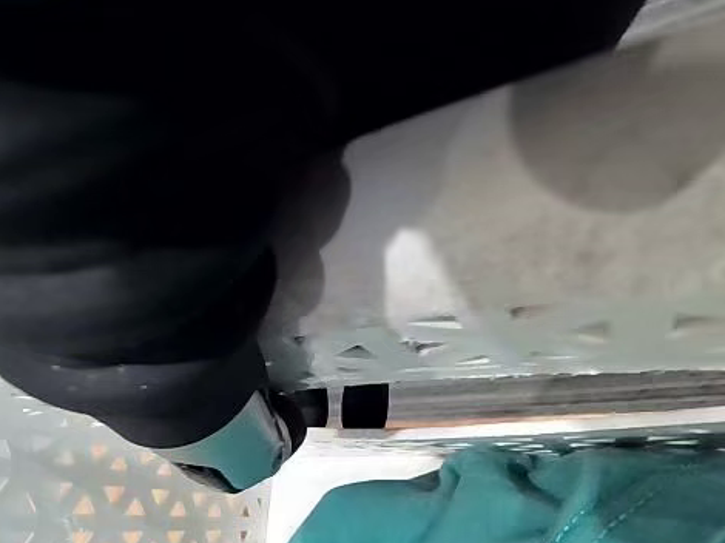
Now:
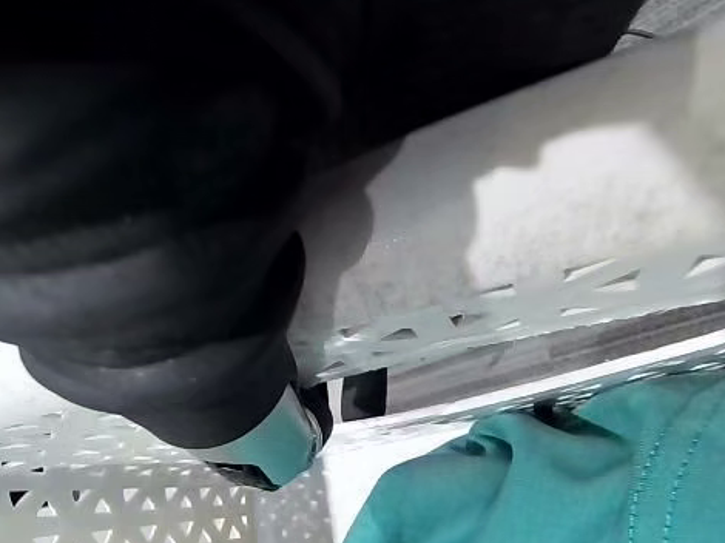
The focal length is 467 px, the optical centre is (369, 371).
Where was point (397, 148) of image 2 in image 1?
moved
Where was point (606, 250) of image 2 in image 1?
moved
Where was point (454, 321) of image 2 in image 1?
moved
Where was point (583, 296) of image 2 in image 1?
moved
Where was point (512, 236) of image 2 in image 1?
moved
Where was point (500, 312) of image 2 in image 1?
moved
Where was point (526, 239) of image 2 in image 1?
moved
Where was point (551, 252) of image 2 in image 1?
moved
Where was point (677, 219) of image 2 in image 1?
moved
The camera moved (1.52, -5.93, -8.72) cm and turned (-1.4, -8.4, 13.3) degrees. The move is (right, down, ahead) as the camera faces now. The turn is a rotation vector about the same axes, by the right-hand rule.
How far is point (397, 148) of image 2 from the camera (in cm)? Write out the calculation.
Match in image 1: it moved, so can't triangulate
Estimated depth ≈ 6.2 cm
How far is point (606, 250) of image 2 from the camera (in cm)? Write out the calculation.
Match in image 1: it moved, so can't triangulate
Estimated depth ≈ 6.6 cm
